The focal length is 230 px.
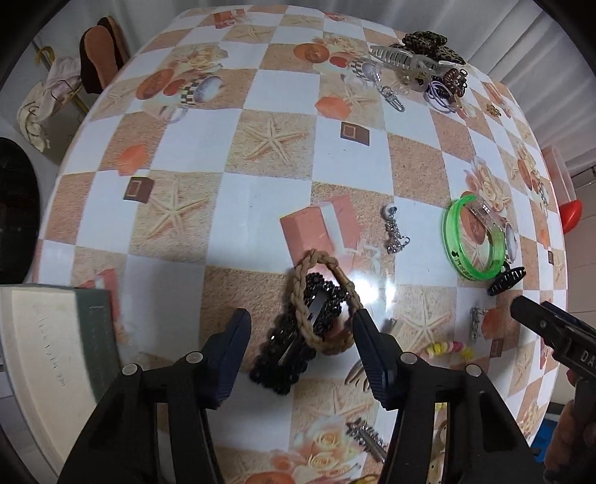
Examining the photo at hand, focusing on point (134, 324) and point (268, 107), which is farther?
point (268, 107)

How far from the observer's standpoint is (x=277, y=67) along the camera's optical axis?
0.572ft

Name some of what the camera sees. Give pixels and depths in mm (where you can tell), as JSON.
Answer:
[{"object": "green bangle", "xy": [473, 238]}, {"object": "checkered tablecloth", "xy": [261, 93], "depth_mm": 165}, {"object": "black hair clip", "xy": [294, 335], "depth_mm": 131}]

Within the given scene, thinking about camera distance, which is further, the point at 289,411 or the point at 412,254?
the point at 412,254

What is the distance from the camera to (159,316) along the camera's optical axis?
0.13 metres

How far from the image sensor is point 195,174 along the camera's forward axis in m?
0.14

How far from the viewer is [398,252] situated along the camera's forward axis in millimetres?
154

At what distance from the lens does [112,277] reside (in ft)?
0.41

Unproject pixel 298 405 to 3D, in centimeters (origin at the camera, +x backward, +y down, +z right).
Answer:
(-12.8, 10.0, -0.1)

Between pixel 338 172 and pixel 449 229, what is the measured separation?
0.10 meters

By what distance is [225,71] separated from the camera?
6.55 inches

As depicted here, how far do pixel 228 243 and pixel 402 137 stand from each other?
0.17 m

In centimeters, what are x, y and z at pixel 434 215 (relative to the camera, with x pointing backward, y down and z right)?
(-16.4, -3.2, 11.0)

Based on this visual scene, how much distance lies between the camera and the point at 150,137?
0.14 metres

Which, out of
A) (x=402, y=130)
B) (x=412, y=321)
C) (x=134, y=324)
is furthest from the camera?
(x=402, y=130)

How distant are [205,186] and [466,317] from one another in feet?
0.76

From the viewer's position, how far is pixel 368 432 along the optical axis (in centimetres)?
12.8

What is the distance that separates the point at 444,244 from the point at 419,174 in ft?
0.21
